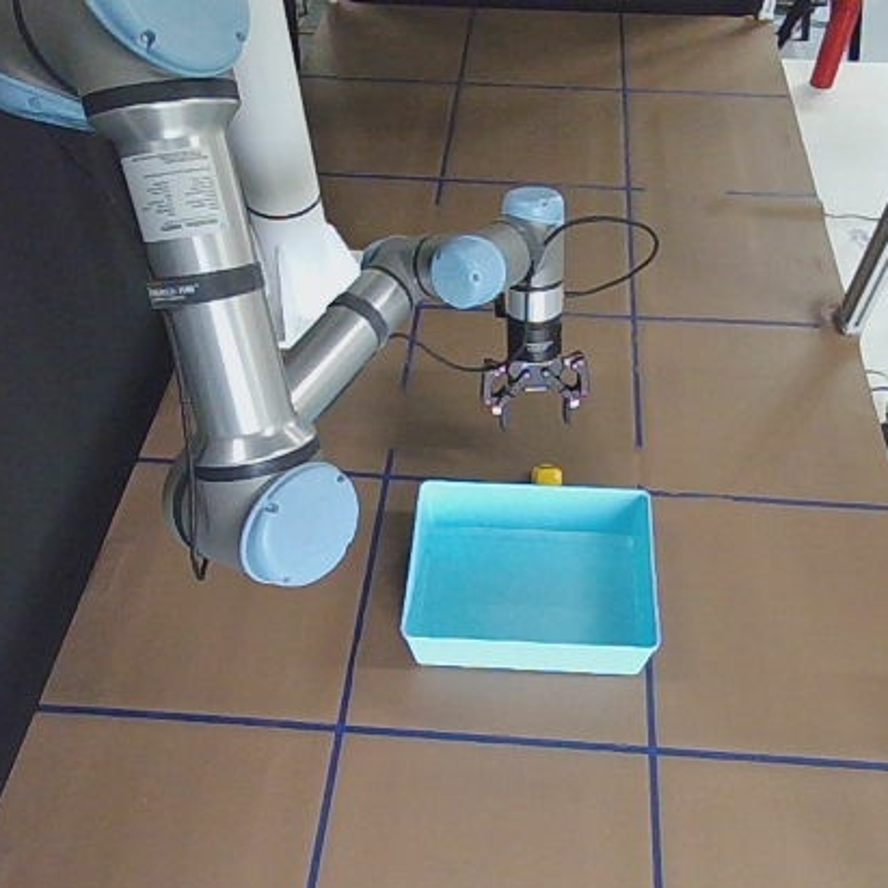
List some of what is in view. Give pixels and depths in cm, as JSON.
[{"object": "red cylinder object", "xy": [837, 33], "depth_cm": 201.8}]
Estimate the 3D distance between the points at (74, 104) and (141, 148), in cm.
10.6
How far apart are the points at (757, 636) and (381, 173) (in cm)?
124.5
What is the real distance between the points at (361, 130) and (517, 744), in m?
1.45
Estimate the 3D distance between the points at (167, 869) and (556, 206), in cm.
90.2
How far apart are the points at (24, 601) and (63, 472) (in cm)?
20.7
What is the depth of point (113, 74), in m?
0.56
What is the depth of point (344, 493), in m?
0.73
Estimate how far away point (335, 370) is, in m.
0.90
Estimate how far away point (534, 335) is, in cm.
101.7
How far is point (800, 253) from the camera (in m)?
1.57
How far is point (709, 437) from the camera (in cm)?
130.3
